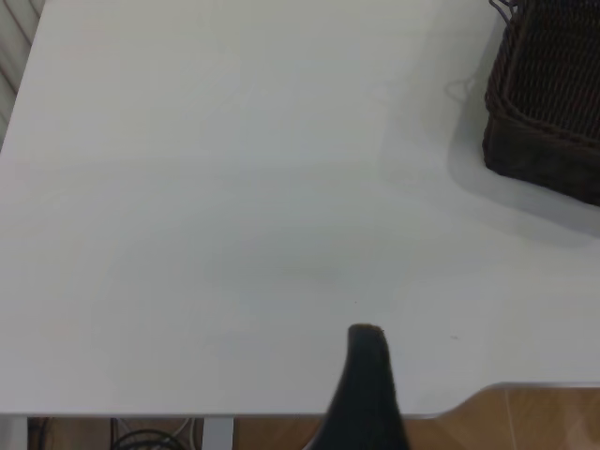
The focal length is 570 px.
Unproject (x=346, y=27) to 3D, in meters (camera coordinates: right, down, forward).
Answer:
(0.048, -0.243, 0.688)

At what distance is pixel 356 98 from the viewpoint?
63.1cm

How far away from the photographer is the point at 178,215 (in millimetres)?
548

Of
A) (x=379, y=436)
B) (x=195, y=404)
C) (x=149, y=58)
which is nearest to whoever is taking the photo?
(x=379, y=436)

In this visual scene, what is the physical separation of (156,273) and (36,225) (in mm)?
125

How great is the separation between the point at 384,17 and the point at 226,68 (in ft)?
0.673

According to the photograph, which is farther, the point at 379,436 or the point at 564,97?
the point at 564,97

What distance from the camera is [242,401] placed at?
17.96 inches

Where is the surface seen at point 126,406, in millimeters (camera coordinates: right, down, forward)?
(-141, 137, 452)

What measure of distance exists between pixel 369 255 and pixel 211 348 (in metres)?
0.164

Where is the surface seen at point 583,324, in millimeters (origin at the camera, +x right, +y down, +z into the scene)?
(237, 80, 497)

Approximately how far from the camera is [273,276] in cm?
51.6

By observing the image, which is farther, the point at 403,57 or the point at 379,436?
the point at 403,57

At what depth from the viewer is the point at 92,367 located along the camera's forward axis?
0.469 meters

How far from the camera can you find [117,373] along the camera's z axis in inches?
18.37

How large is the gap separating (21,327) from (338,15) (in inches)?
19.29

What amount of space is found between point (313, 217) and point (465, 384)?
0.202m

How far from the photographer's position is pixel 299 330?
489mm

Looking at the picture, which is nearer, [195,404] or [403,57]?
[195,404]

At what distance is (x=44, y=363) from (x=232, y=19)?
0.442 m

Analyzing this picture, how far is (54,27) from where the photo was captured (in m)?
0.680

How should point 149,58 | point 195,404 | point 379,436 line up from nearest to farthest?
1. point 379,436
2. point 195,404
3. point 149,58

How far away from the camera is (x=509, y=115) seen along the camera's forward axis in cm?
47.3
